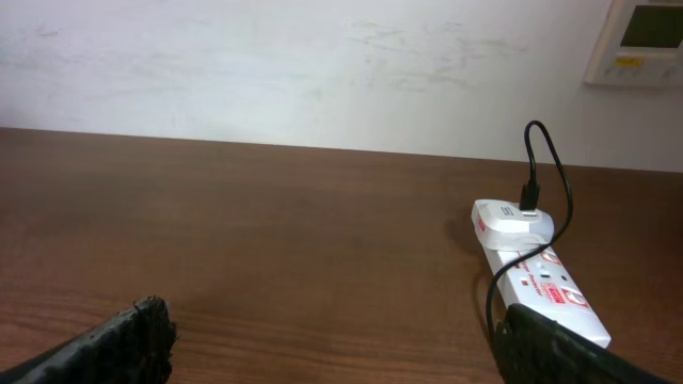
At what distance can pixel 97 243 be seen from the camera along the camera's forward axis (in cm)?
38.0

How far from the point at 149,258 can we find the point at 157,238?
0.113 ft

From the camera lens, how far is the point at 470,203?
1.568ft

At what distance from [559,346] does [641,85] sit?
0.66 meters

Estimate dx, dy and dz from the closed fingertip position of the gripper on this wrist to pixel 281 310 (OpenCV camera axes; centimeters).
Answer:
(-5.1, 7.2, 21.2)

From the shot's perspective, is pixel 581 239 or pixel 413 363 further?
pixel 581 239

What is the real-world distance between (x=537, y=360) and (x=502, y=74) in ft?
1.82

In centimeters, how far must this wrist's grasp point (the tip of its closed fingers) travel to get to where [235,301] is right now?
24.7

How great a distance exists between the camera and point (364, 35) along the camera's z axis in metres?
0.53

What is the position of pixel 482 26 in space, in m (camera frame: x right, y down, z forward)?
(0.214, -0.245, 0.510)

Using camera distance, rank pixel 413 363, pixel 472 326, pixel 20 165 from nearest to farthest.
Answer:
pixel 413 363 < pixel 472 326 < pixel 20 165

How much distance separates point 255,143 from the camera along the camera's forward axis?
2.084ft

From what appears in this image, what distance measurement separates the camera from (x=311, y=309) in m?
0.31

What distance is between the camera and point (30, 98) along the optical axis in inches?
24.74

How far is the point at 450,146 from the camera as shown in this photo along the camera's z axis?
0.61m

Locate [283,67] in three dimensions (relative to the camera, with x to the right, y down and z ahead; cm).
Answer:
(-9.0, -20.1, 56.4)

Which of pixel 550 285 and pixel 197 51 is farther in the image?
pixel 197 51

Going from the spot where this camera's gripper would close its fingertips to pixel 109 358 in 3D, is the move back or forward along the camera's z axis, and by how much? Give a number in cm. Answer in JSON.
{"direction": "back", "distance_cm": 2.4}

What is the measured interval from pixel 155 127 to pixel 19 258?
338 millimetres

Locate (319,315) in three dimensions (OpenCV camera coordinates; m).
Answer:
(-0.016, 0.109, 0.303)

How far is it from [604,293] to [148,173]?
1.958ft

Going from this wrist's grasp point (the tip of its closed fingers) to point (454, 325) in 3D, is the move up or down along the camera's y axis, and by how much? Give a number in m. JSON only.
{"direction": "down", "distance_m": 0.081}

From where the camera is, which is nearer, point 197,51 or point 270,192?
point 270,192

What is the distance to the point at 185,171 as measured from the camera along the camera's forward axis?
0.54 meters

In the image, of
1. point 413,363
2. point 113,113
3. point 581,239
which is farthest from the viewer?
point 113,113

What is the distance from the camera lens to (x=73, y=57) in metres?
0.58

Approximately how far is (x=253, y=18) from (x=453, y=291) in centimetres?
47.9
